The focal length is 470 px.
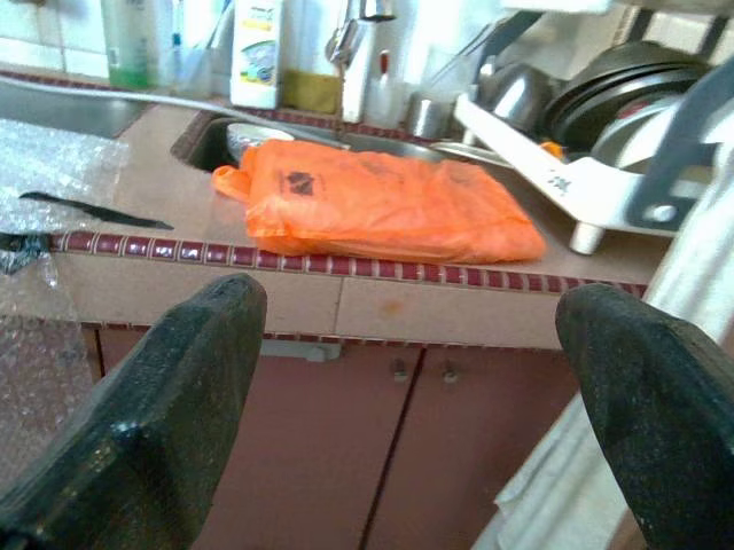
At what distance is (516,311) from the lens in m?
0.402

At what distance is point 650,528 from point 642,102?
1.874 ft

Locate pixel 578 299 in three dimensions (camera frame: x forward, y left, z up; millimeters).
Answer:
(93, -44, -6)

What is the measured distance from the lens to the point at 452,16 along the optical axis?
2.511 feet

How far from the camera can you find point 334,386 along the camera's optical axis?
19.76 inches

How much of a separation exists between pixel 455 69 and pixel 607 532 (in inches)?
26.48

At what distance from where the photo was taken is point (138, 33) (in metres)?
0.697

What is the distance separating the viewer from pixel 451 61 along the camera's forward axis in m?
0.742

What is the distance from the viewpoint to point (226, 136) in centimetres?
67.6

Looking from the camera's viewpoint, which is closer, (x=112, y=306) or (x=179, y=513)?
(x=179, y=513)

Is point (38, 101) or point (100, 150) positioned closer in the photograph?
point (100, 150)

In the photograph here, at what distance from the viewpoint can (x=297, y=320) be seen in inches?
14.74

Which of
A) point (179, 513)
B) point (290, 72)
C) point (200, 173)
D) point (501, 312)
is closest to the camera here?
point (179, 513)

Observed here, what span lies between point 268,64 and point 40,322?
20.99 inches

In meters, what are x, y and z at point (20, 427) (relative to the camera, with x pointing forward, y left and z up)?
(0.399, 0.299, -0.139)

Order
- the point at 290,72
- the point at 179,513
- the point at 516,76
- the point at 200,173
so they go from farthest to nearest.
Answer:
1. the point at 290,72
2. the point at 516,76
3. the point at 200,173
4. the point at 179,513

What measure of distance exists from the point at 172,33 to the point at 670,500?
0.882 meters

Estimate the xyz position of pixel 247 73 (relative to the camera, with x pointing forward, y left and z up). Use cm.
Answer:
(71.9, 18.2, 30.8)

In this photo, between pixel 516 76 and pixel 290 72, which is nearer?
pixel 516 76

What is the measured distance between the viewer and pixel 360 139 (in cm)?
77.2

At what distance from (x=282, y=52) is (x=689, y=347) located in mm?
803

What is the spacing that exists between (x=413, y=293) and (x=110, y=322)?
0.784 feet

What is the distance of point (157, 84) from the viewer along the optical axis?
0.768 meters
